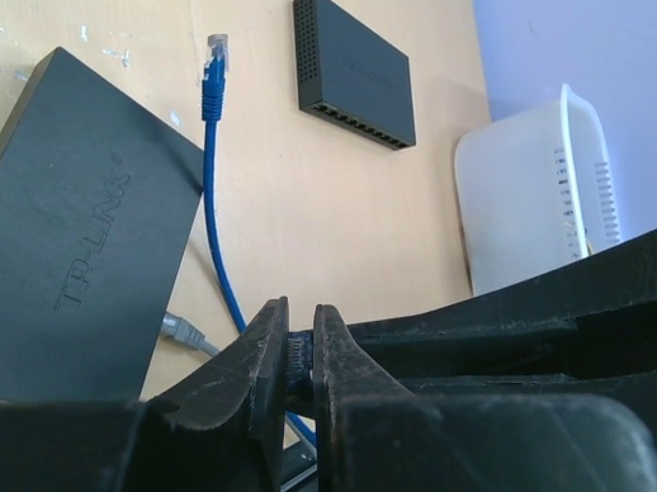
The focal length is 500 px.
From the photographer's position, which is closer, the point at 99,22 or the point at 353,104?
the point at 99,22

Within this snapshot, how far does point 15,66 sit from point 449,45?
0.587 m

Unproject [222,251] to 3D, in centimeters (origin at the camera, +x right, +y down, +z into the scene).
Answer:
(-7.0, 0.4, 32.7)

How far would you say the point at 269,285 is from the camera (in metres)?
0.356

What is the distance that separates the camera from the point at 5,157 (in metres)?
0.206

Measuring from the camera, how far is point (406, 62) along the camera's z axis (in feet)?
1.681

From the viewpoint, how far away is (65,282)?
8.62 inches

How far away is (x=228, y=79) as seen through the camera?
351mm

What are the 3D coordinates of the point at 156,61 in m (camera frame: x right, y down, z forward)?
(-0.105, -0.113, 0.304)

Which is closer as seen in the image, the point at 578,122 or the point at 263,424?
the point at 263,424

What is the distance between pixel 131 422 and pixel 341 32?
43.7 centimetres

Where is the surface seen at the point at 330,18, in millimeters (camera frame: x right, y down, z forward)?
(1, -188, 413)

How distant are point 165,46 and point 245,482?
307 millimetres

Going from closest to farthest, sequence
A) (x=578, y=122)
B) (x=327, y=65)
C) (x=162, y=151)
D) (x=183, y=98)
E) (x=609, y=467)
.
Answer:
(x=609, y=467) < (x=162, y=151) < (x=183, y=98) < (x=327, y=65) < (x=578, y=122)

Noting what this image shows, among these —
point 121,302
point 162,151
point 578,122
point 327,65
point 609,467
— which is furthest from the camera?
point 578,122

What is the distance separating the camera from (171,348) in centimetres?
28.6

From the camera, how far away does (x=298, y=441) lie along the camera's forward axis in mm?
43

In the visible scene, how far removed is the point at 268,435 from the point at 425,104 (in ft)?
1.884

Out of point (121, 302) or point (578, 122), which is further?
point (578, 122)

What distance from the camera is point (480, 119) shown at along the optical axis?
0.751 m

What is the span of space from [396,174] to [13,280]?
39.0 cm

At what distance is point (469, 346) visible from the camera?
0.150m

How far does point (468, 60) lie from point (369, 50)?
0.350 meters
